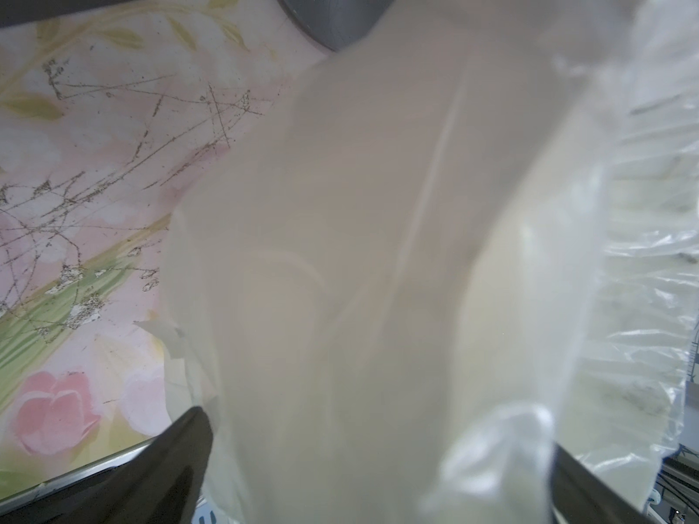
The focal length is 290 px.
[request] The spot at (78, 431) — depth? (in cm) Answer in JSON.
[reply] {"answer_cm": 25.1}
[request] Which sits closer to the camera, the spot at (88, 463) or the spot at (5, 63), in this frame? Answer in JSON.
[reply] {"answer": "spot at (5, 63)"}
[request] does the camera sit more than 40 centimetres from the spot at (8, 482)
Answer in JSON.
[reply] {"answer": false}
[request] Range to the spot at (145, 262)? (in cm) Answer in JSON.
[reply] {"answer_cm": 25.8}
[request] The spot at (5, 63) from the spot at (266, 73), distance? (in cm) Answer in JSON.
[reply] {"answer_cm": 18.4}
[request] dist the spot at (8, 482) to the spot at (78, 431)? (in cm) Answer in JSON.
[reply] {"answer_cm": 4.9}
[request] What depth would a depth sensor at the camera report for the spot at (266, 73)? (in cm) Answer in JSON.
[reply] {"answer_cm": 29.0}
